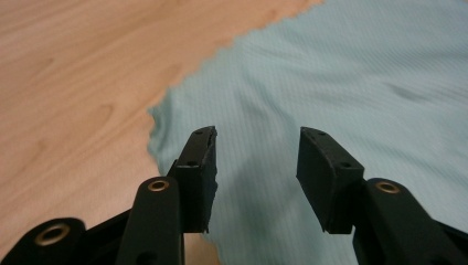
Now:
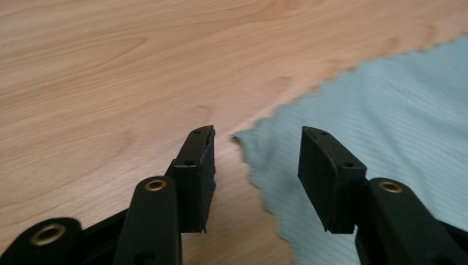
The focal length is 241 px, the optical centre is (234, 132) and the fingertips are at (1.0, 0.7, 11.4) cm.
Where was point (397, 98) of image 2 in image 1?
[271, 59]
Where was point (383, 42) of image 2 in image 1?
[262, 16]
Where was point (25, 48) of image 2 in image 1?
out of view
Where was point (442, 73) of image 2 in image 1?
[312, 30]
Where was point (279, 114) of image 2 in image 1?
[170, 96]
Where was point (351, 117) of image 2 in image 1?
[233, 85]
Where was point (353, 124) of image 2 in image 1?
[237, 90]
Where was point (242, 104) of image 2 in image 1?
[138, 96]
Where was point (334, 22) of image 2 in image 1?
[218, 9]
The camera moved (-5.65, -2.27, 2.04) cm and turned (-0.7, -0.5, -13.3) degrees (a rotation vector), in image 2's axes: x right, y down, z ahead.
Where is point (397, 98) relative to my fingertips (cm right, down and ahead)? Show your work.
Same point in image 1: (271, 59)
Lens distortion: small
Corrected for the turn = (271, 59) rotated by (0.7, 0.5, 13.3) degrees = (290, 66)
Parallax in x = 290 - 397 = -107 px
Pixels from centre = 290 - 234 = 56 px
Depth = (focal length * move right - pixels from centre * move ahead) / parallax = (241 * (-5.65) - 56 * 2.04) / (-107) = (-1361.65 - 114.24) / (-107) = -1475.89 / (-107) = 13.8 cm
Right of the camera: about 9.5 cm
Down from the camera: about -2.0 cm
Offset = (right, down, depth) - fingertips = (9.5, -2.0, 13.8) - (1.0, 0.7, 11.4) = (8.5, -2.7, 2.4) cm
Between the fingers? no
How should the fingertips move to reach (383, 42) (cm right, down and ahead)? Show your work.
Same point in image 1: (262, 16)
Lens distortion: small
Corrected for the turn = (262, 16) rotated by (0.7, 0.5, 13.3) degrees = (291, 22)
Parallax in x = 291 - 383 = -92 px
Pixels from centre = 291 - 234 = 57 px
Depth = (focal length * move right - pixels from centre * move ahead) / parallax = (241 * (-5.65) - 57 * 2.04) / (-92) = (-1361.65 - 116.28) / (-92) = -1477.93 / (-92) = 16.1 cm
Right of the camera: about 10.1 cm
Down from the camera: about -6.1 cm
Offset = (right, down, depth) - fingertips = (10.1, -6.1, 16.1) - (1.0, 0.7, 11.4) = (9.1, -6.8, 4.7) cm
Between the fingers? no
